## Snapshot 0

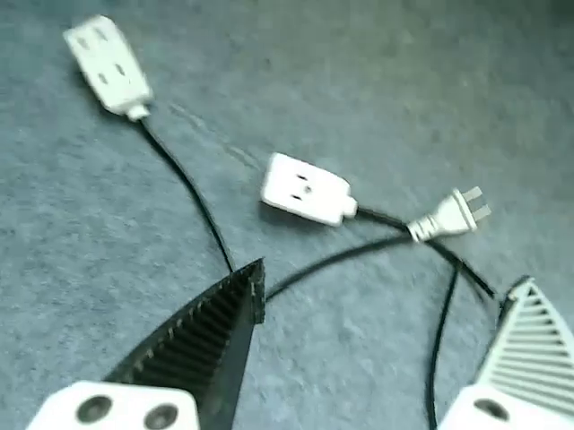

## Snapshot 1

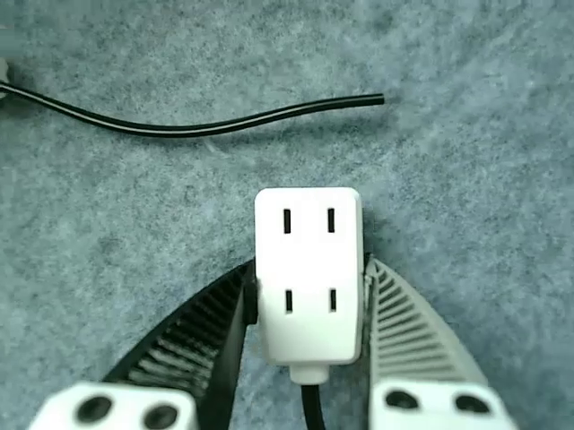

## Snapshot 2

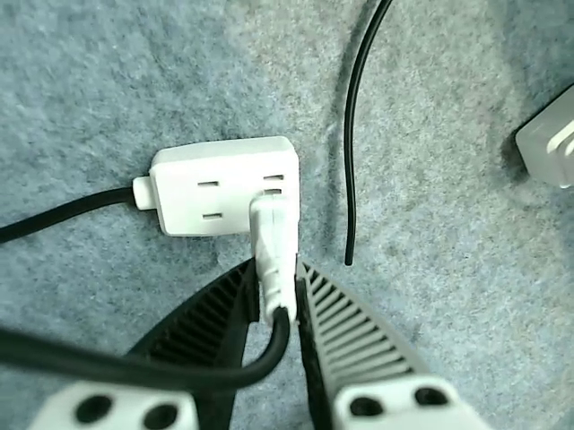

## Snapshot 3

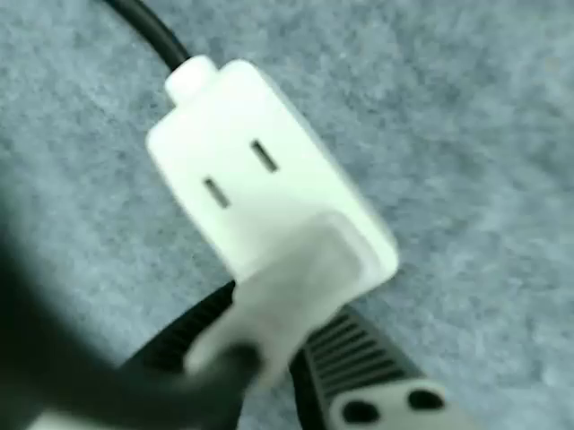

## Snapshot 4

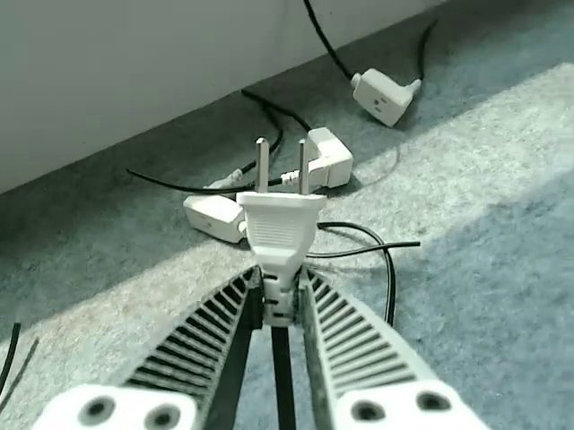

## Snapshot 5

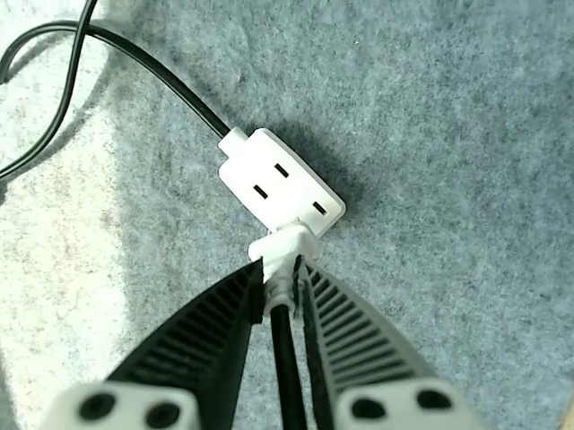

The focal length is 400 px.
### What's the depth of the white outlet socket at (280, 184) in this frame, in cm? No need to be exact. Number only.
16

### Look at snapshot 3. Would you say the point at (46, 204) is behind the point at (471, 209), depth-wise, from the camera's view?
Yes

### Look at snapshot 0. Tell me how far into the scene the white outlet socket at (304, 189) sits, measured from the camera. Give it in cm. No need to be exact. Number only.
24

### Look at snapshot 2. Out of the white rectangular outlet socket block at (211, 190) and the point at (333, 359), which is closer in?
point at (333, 359)

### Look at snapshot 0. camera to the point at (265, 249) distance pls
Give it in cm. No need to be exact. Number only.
26

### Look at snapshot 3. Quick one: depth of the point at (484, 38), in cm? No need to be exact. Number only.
7

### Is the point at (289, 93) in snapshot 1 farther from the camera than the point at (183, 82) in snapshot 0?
No

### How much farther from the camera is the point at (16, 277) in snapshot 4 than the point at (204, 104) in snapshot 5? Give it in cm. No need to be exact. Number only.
17

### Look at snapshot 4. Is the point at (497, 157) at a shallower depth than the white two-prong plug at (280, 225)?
No

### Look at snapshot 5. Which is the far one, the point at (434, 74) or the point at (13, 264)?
point at (13, 264)

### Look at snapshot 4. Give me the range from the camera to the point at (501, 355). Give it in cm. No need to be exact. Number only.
24

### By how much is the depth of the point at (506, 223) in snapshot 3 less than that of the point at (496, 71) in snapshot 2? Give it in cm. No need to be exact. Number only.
9

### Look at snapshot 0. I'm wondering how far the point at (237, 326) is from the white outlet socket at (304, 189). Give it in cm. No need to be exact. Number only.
14

